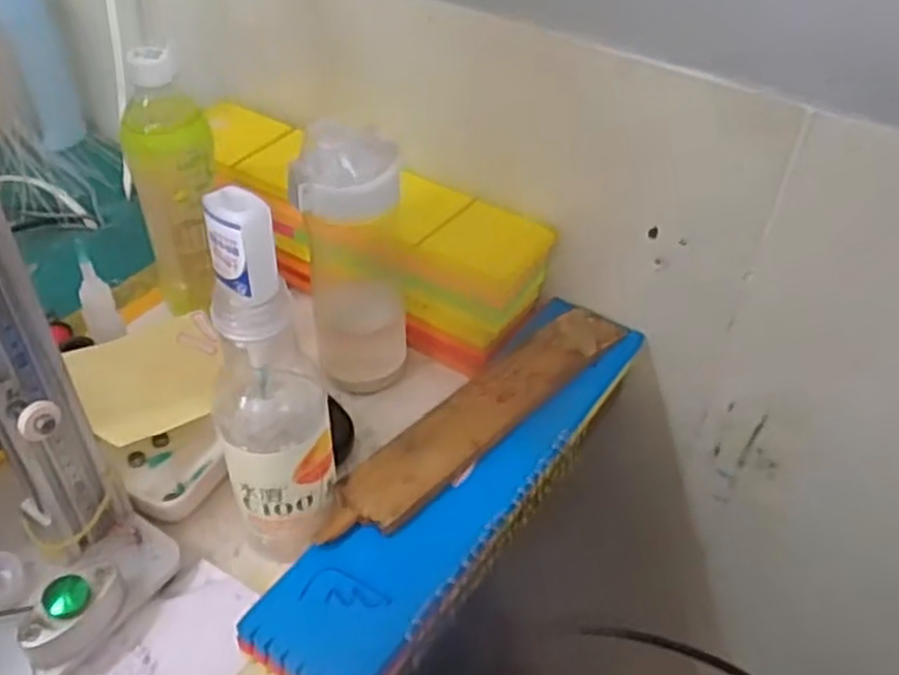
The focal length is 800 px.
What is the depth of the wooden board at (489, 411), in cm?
52.1
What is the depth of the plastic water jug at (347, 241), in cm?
54.3
